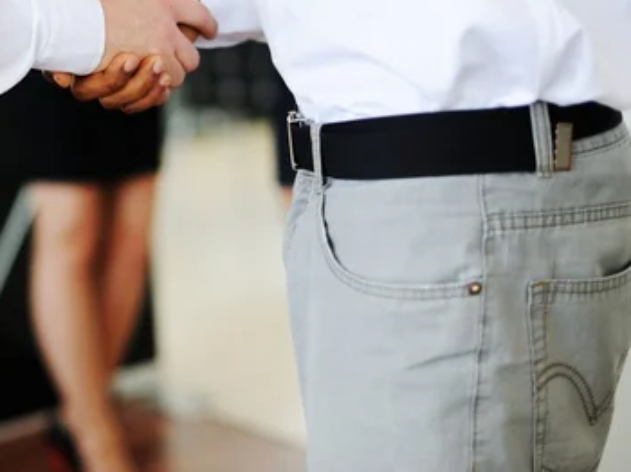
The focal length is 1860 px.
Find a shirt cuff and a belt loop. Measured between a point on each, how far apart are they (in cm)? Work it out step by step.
Shirt cuff: at (67, 24), depth ≈ 165.9 cm
Belt loop: at (543, 139), depth ≈ 150.4 cm
Offset in the image plane ≈ 39.9 cm
Depth offset = 165.9 − 150.4 = 15.5 cm
Straight-line distance = √(offset in the image plane² + depth offset²) = √(39.9² + 15.5²) = 42.8 cm
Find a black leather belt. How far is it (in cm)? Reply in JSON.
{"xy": [444, 143], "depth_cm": 151.1}
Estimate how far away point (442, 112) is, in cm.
151.4
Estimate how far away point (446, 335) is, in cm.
150.2
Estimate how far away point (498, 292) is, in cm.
149.8
